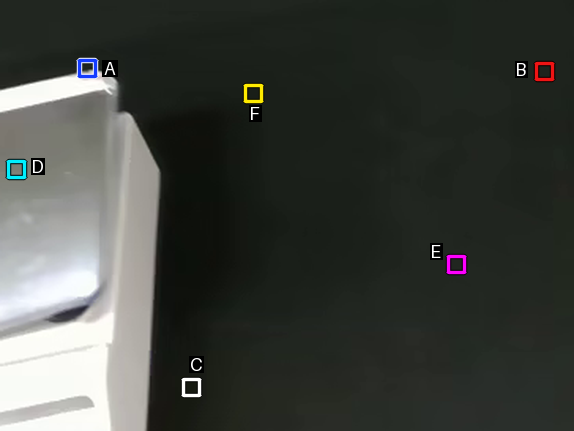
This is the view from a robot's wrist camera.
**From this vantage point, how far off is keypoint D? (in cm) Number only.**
49.4

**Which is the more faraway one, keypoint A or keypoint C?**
keypoint A

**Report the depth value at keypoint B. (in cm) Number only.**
56.0

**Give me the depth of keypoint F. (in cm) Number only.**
60.6

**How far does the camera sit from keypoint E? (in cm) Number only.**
48.4

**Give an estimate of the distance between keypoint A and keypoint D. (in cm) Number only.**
18.4

